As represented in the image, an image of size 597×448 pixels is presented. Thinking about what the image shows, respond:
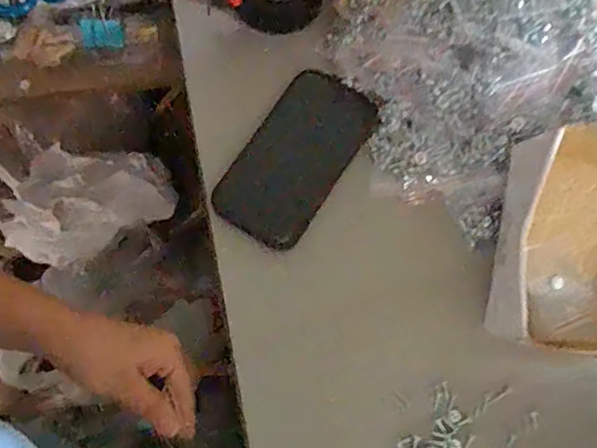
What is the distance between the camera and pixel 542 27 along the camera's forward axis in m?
0.429

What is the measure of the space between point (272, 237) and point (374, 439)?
0.176 metres

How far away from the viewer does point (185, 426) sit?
1.337 feet

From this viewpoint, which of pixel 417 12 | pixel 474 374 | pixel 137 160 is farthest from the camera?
pixel 137 160

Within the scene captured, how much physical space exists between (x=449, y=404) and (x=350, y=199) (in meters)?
0.179

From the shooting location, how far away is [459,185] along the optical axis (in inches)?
18.23

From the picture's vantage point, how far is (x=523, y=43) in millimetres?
435

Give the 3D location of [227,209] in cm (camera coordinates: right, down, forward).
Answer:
(-5.9, -1.2, 45.0)

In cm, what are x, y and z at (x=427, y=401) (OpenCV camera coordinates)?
(9.7, 13.4, 41.4)

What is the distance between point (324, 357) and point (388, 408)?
6.1 cm

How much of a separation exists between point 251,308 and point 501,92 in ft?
0.868

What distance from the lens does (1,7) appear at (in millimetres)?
519

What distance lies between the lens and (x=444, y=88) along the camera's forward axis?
1.507ft

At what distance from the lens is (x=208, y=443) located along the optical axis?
0.406 meters

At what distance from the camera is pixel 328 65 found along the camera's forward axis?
1.620 ft

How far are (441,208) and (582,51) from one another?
0.159m

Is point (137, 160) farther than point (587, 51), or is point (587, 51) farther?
point (137, 160)

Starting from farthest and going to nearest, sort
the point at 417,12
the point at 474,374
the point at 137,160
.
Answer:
1. the point at 137,160
2. the point at 417,12
3. the point at 474,374

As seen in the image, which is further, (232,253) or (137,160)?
(137,160)

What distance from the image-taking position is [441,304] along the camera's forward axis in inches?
17.43

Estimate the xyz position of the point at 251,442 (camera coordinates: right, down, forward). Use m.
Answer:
(-0.035, 0.163, 0.403)

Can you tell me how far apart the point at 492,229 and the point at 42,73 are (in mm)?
484
